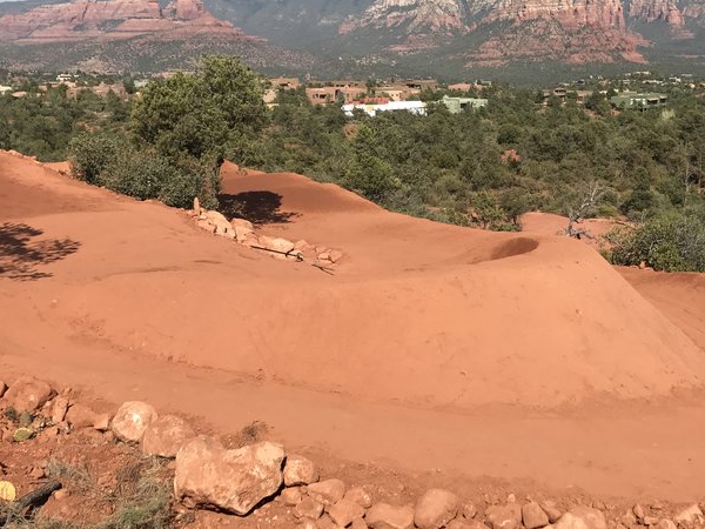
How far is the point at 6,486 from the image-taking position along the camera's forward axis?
21.4 feet

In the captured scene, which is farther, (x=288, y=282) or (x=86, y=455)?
(x=288, y=282)

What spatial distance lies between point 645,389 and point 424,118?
5735 cm

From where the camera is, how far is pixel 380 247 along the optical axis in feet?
72.9

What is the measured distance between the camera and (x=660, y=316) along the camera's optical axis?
42.5 ft

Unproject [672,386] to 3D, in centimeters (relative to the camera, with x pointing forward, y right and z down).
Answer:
(1116, 547, 207)

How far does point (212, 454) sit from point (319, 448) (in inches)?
55.6

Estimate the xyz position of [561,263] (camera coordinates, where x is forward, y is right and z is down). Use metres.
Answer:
(12.02, 3.86, -0.02)

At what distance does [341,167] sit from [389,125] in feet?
59.4

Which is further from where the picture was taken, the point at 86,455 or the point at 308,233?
the point at 308,233

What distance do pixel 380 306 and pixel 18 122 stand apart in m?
49.4

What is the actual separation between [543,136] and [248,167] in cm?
2810

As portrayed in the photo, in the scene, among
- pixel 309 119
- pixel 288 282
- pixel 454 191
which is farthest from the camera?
pixel 309 119

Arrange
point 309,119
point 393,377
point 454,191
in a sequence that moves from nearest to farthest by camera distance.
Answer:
point 393,377, point 454,191, point 309,119

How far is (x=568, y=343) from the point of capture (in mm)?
11016

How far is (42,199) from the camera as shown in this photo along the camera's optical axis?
2359 cm

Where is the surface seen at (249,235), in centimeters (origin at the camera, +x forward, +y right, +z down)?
(2098, -321, -94)

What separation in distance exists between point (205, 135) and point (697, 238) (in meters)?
18.3

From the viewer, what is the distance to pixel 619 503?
6.78 m

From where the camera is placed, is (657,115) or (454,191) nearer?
(454,191)

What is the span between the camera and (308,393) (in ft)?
32.6

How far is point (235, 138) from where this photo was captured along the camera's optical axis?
24.3 meters

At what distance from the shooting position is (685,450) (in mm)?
7858
